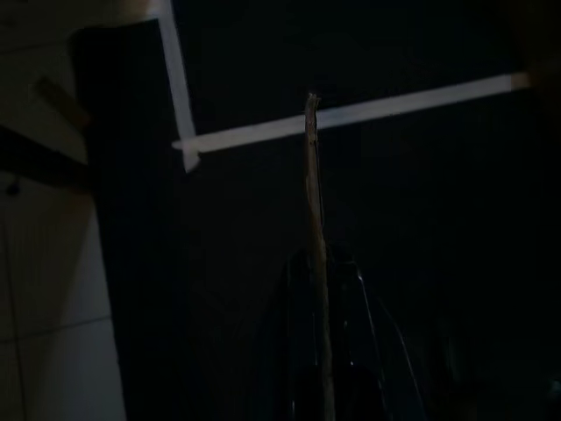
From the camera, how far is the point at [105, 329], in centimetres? 64.8 centimetres
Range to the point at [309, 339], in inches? 2.8 inches
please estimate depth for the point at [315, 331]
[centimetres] 7.4 centimetres
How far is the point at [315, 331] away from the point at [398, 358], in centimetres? 1.7 centimetres
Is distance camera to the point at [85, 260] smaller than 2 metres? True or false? true
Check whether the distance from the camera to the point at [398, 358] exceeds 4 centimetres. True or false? true
